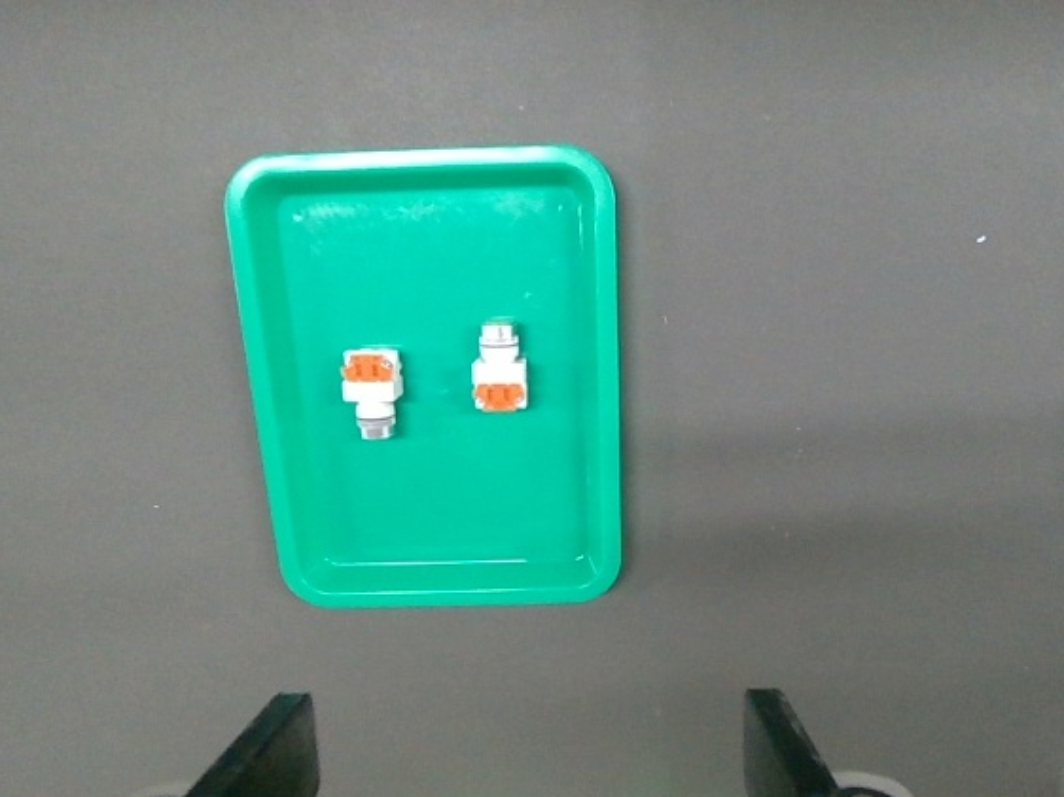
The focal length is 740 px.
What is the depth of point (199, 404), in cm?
55.8
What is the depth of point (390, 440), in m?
0.56
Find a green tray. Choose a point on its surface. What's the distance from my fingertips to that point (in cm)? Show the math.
Where the fingertips would meet: pixel (533, 739), depth ≈ 16.4 cm
Green tray: pixel (398, 250), depth ≈ 52.5 cm
Forward = object depth - fingertip depth = 52.5 - 16.4 = 36.1 cm
Right of the fingertips ≈ -11.9 cm
Down from the fingertips ≈ -21.4 cm
Straight-line distance = sqrt(forward^2 + right^2 + down^2) = sqrt(36.1^2 + (-11.9)^2 + (-21.4)^2) = 43.6 cm
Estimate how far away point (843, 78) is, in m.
0.49
